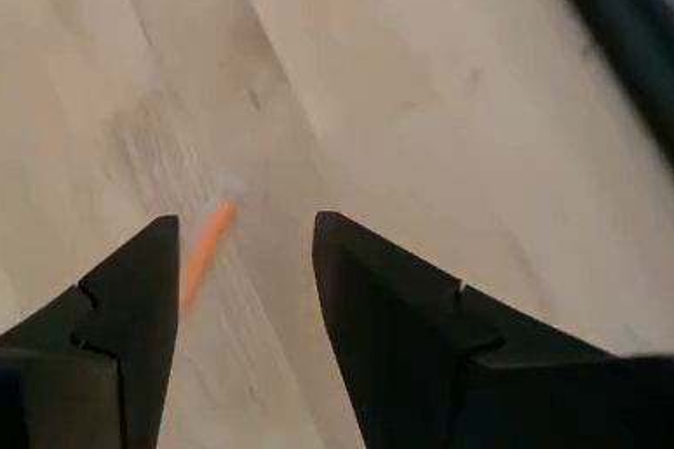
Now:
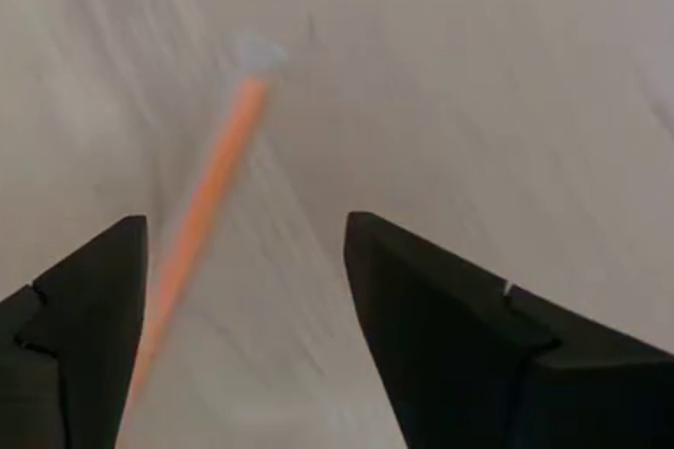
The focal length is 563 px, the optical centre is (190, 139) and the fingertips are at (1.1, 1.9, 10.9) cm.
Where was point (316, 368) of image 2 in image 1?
[260, 406]
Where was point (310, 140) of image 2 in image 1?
[262, 244]
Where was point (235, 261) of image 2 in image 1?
[209, 325]
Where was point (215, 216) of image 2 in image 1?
[196, 292]
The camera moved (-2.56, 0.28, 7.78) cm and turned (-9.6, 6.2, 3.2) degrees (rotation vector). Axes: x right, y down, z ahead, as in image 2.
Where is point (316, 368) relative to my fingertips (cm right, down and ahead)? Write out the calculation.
Same point in image 1: (260, 406)
Lens distortion: small
Corrected for the turn = (260, 406) rotated by (9.6, -6.2, -3.2) degrees = (207, 294)
Shift in x = 207 - 316 = -109 px
Pixels from centre = 207 - 190 = 17 px
Depth = (focal length * move right - pixels from centre * move ahead) / shift = (563 * (-2.56) - 17 * 7.78) / (-109) = (-1441.28 - 132.26) / (-109) = -1573.54 / (-109) = 14.4 cm
Right of the camera = (x - centre x) * depth / focal length = (316 - 190) * 14.4 / 563 = 3.2 cm
Down from the camera = (y - centre y) * depth / focal length = (368 - 139) * 14.4 / 563 = 5.9 cm
From the fingertips = (right, down, depth) - fingertips = (3.2, 5.9, 14.4) - (1.1, 1.9, 10.9) = (2.1, 4.0, 3.5) cm
Would closing now pinch that exact spot? no
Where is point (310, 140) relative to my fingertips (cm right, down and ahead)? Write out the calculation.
Same point in image 1: (262, 244)
Lens distortion: small
Corrected for the turn = (262, 244) rotated by (9.6, -6.2, -3.2) degrees = (203, 146)
Shift in x = 203 - 310 = -107 px
Pixels from centre = 203 - 190 = 13 px
Depth = (focal length * move right - pixels from centre * move ahead) / shift = (563 * (-2.56) - 13 * 7.78) / (-107) = (-1441.28 - 101.14) / (-107) = -1542.42 / (-107) = 14.4 cm
Right of the camera = (x - centre x) * depth / focal length = (310 - 190) * 14.4 / 563 = 3.1 cm
Down from the camera = (y - centre y) * depth / focal length = (140 - 139) * 14.4 / 563 = 0.0 cm
From the fingertips = (right, down, depth) - fingertips = (3.1, 0.0, 14.4) - (1.1, 1.9, 10.9) = (2.0, -1.9, 3.5) cm
Would closing now pinch that exact spot? no
